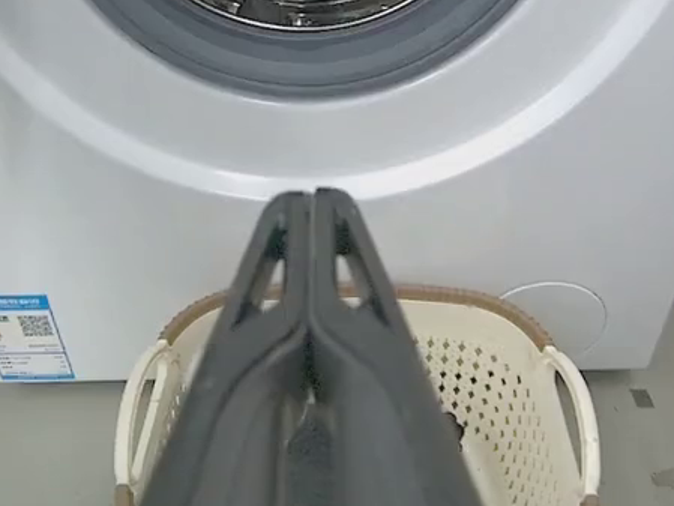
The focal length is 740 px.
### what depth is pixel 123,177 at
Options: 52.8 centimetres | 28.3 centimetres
52.8 centimetres

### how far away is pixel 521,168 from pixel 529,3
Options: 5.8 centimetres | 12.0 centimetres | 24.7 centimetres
12.0 centimetres

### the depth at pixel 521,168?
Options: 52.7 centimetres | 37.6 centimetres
52.7 centimetres

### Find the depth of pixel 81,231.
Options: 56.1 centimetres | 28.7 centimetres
56.1 centimetres

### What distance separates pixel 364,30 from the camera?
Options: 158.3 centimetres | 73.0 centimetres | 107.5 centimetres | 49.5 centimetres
49.5 centimetres

